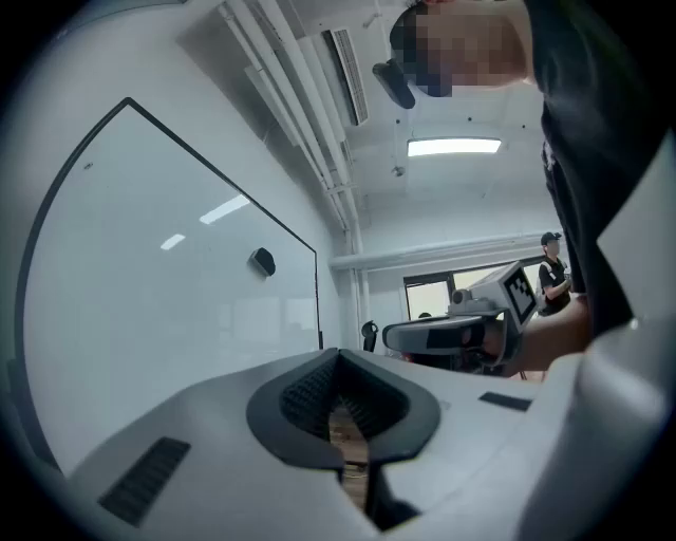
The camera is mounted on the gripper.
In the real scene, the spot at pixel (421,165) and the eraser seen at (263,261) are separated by two hundred eighty-three centimetres, point to point.
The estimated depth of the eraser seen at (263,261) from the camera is fifty-eight centimetres.
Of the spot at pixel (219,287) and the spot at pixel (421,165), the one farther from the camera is the spot at pixel (421,165).
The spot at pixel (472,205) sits two hundred forty-eight centimetres from the camera.
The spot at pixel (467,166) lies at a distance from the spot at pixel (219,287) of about three hundred fifty-six centimetres.
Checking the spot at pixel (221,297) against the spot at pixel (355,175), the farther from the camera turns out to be the spot at pixel (355,175).
